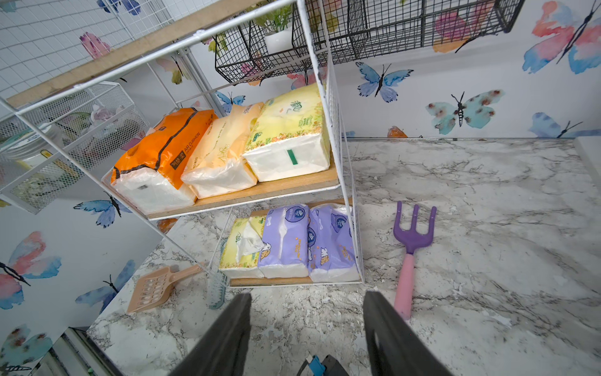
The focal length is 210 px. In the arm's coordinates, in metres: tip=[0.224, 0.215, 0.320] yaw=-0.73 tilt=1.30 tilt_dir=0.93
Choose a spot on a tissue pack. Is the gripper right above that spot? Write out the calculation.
Tissue pack: pixel (282, 261)
Going straight down, the gripper lands: below the picture
Error right in the picture ≈ -0.116 m
Error up in the picture ≈ 0.164 m
Picture right, in the arm's axes = (cos(yaw), sin(yaw)) = (cos(-0.73), sin(-0.73)) = (0.745, -0.667)
Picture up, in the arm's axes = (-sin(yaw), cos(yaw)) = (0.667, 0.745)
Move = error right × picture right + error up × picture up = -0.116 × (0.745, -0.667) + 0.164 × (0.667, 0.745) = (0.023, 0.200) m
Target = tip + move = (0.224, 0.215) + (0.023, 0.200) = (0.247, 0.415) m
Length of the move = √(0.023² + 0.200²) = 0.201 m
Lined up (within 0.02 m)? 0.201 ≥ 0.02, so no
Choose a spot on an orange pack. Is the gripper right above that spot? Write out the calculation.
Orange pack: pixel (163, 150)
Going straight down, the gripper lands: below the picture
Error right in the picture ≈ -0.182 m
Error up in the picture ≈ 0.184 m
Picture right, in the arm's axes = (cos(yaw), sin(yaw)) = (cos(-0.73), sin(-0.73)) = (0.745, -0.667)
Picture up, in the arm's axes = (-sin(yaw), cos(yaw)) = (0.667, 0.745)
Move = error right × picture right + error up × picture up = -0.182 × (0.745, -0.667) + 0.184 × (0.667, 0.745) = (-0.013, 0.258) m
Target = tip + move = (0.224, 0.215) + (-0.013, 0.258) = (0.211, 0.473) m
Length of the move = √((-0.013)² + 0.258²) = 0.258 m
Lined up (within 0.02 m)? 0.258 ≥ 0.02, so no
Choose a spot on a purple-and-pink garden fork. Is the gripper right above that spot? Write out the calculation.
Purple-and-pink garden fork: pixel (416, 240)
Going straight down, the gripper lands: below the picture
Error right in the picture ≈ 0.134 m
Error up in the picture ≈ 0.199 m
Picture right, in the arm's axes = (cos(yaw), sin(yaw)) = (cos(-0.73), sin(-0.73)) = (0.745, -0.667)
Picture up, in the arm's axes = (-sin(yaw), cos(yaw)) = (0.667, 0.745)
Move = error right × picture right + error up × picture up = 0.134 × (0.745, -0.667) + 0.199 × (0.667, 0.745) = (0.233, 0.059) m
Target = tip + move = (0.224, 0.215) + (0.233, 0.059) = (0.457, 0.274) m
Length of the move = √(0.233² + 0.059²) = 0.240 m
Lined up (within 0.02 m)? 0.240 ≥ 0.02, so no
